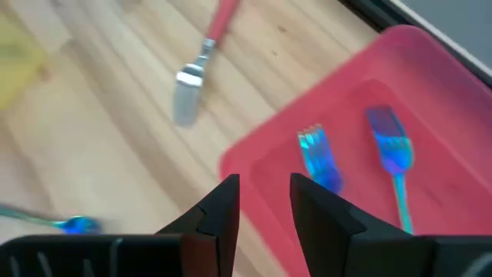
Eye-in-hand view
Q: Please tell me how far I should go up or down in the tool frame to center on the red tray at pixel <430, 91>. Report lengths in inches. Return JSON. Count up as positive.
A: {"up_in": 0.8}
